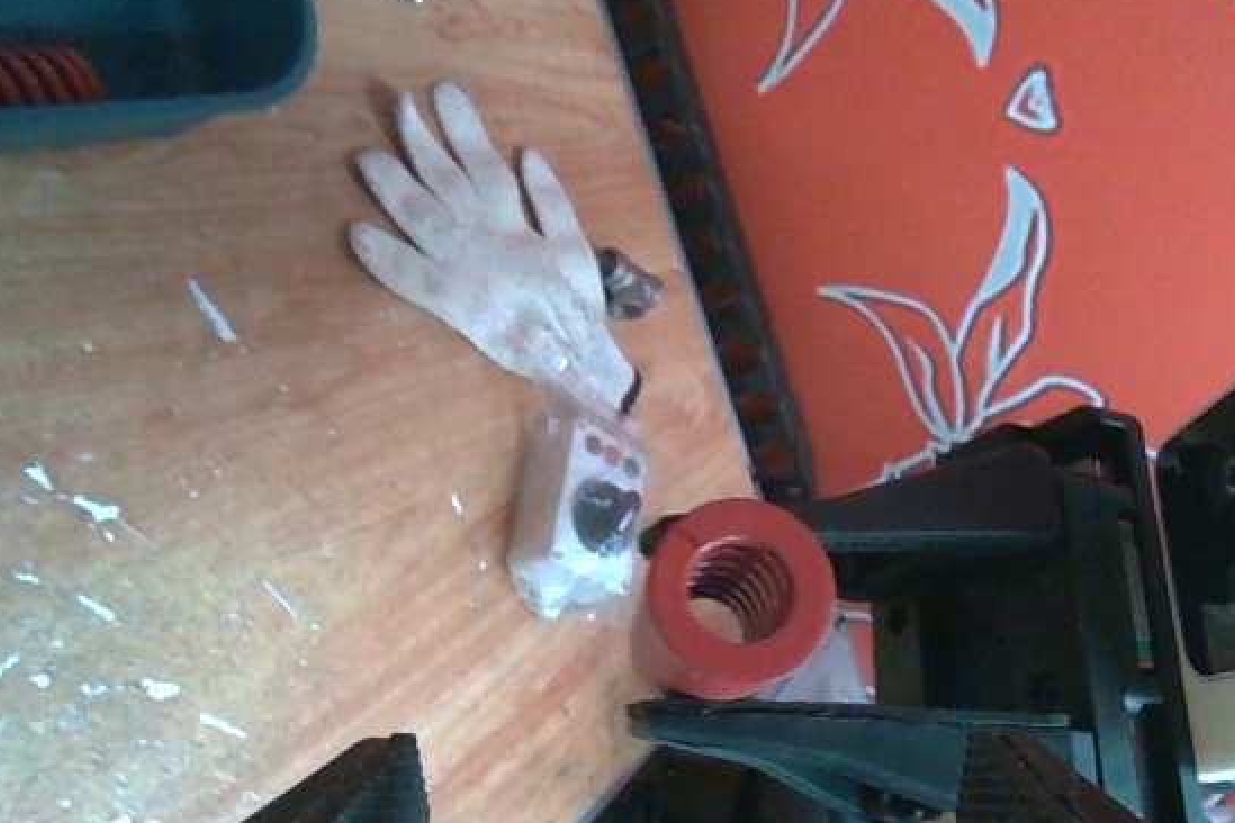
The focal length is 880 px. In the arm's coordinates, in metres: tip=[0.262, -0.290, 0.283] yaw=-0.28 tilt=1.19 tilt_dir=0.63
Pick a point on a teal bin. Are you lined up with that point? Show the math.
Teal bin: pixel (181, 7)
Spot straight below the gripper: left of the image
Error right in the image ≈ 0.014 m
Error up in the image ≈ 0.293 m
Image right, in the arm's axes = (cos(yaw), sin(yaw)) = (cos(-0.28), sin(-0.28)) = (0.961, -0.276)
Image up, in the arm's axes = (-sin(yaw), cos(yaw)) = (0.276, 0.961)
Move = error right × image right + error up × image up = 0.014 × (0.961, -0.276) + 0.293 × (0.276, 0.961) = (0.094, 0.278) m
Target = tip + move = (0.262, -0.290) + (0.094, 0.278) = (0.356, -0.012) m
Distance to move = √(0.094² + 0.278²) = 0.293 m
Lined up (within 0.02 m)? 0.293 ≥ 0.02, so no
